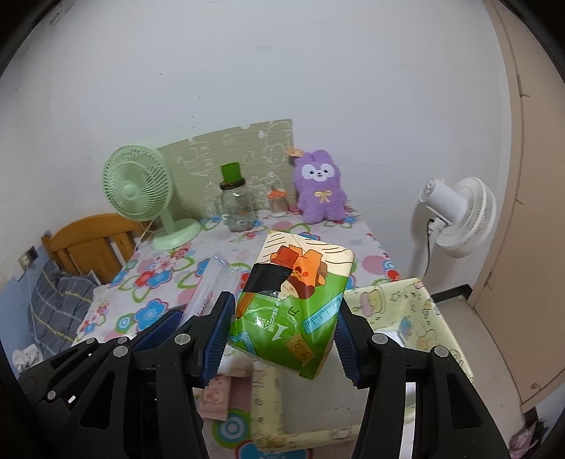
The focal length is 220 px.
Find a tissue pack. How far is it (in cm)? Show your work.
Location: (293, 300)
Edges: (242, 288), (338, 316)
Apparent size = sqrt((338 - 242)**2 + (316 - 288)**2) = 100 px
Physical size ~ 5.1 cm
Distance = focal length * physical size / apparent size = 220 * 5.1 / 100 = 11.2 cm
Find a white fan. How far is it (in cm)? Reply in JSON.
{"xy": [459, 215], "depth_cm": 52.1}
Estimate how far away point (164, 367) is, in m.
0.058
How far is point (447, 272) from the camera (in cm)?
92.4
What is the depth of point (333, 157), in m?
0.645
